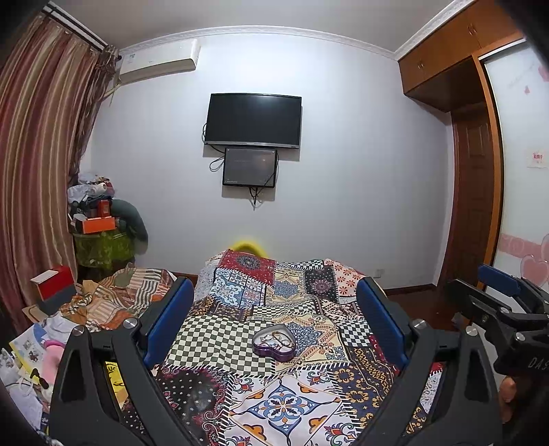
The surface at (134, 260) is at a depth of 1.68 m.
From the viewpoint of this photo, the purple heart-shaped box near (274, 344) is 0.42 m away.
Between the surface at (298, 278) and the surface at (269, 209), the nearer to the camera turns out to be the surface at (298, 278).
The surface at (121, 216) lies at a distance from the purple heart-shaped box near (274, 344) of about 1.57 m.
Measured point to point, the surface at (298, 278) and the surface at (134, 260) are 1.63 m apart.
From the viewpoint of this photo, the surface at (210, 73) is 1.47 m away.
